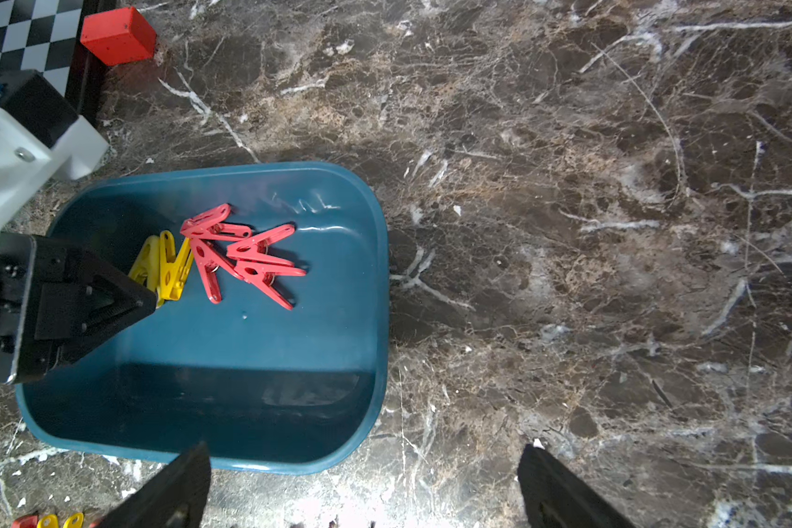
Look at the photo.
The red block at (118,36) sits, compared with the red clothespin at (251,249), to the left in the photo.
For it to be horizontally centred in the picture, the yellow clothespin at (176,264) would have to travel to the right.
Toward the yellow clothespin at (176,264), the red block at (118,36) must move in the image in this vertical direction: down.
